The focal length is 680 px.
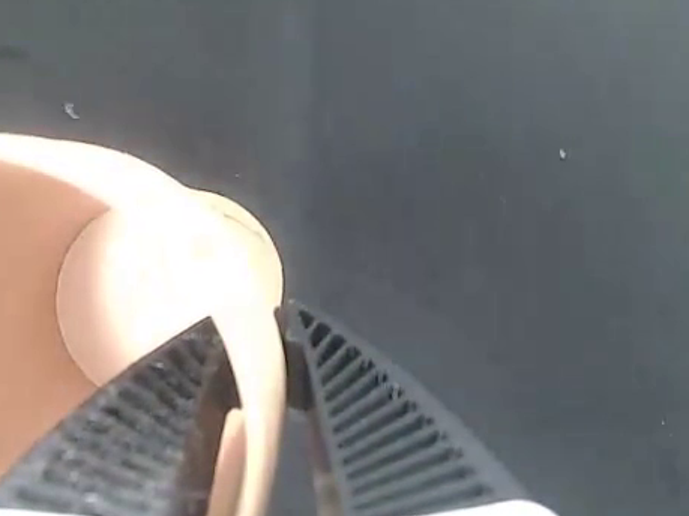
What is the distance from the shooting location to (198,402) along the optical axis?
10.3cm

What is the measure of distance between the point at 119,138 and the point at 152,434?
257 mm

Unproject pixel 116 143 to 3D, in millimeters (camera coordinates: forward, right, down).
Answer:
(324, -111, -56)

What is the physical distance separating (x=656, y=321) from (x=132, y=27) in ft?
1.017

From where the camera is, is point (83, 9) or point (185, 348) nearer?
point (185, 348)

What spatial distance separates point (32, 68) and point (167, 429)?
0.282 m

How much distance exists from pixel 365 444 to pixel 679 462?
32.1 centimetres

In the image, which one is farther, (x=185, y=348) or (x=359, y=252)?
(x=359, y=252)

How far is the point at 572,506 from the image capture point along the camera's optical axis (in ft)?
1.136

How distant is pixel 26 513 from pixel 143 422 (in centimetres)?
2.1

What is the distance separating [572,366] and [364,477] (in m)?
0.290

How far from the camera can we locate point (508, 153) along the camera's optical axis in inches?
14.40

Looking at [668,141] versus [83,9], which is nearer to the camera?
[83,9]

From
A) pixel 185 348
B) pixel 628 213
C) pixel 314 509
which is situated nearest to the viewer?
pixel 185 348

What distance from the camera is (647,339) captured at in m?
0.367

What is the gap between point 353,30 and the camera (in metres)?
0.358

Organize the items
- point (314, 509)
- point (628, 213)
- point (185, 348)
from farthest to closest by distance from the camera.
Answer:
1. point (628, 213)
2. point (314, 509)
3. point (185, 348)

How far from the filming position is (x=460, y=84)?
1.200ft

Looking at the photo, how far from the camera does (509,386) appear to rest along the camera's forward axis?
348 millimetres

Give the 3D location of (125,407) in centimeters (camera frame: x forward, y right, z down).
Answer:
(10.0, -3.2, 2.2)

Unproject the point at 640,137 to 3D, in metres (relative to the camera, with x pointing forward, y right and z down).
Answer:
(0.383, 0.163, -0.067)

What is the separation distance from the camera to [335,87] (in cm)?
35.1

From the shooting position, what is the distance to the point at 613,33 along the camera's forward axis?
0.390 m
